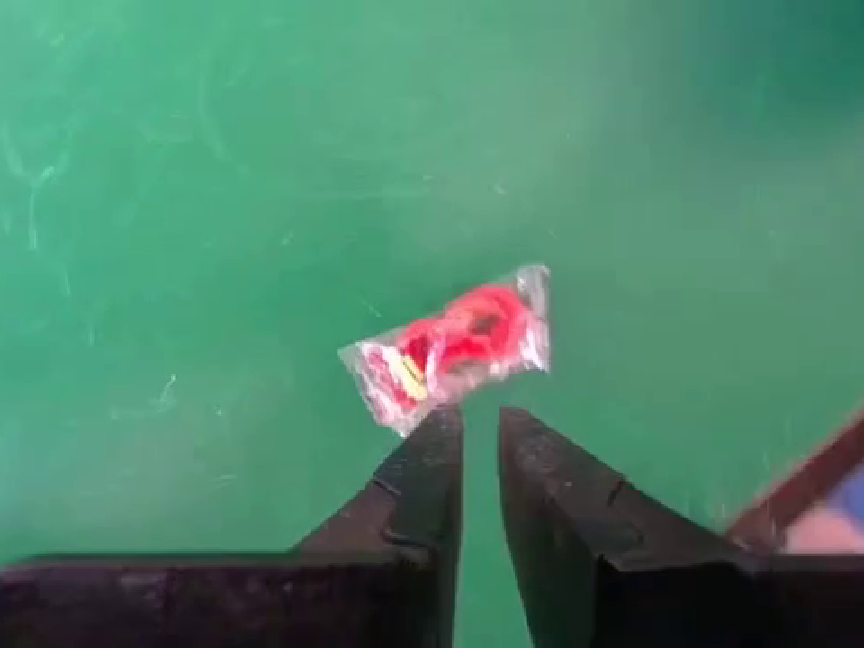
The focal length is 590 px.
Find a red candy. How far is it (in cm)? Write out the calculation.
Pixel: (452, 346)
Endpoints: (362, 397), (547, 312)
Apparent size = sqrt((547 - 362)**2 + (397 - 312)**2) = 204 px
Real size ~ 7.2 cm
Depth = focal length * real size / apparent size = 590 * 7.2 / 204 = 20.8 cm
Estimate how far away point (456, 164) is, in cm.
19.5
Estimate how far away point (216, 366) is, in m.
0.200
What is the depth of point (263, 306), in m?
0.198
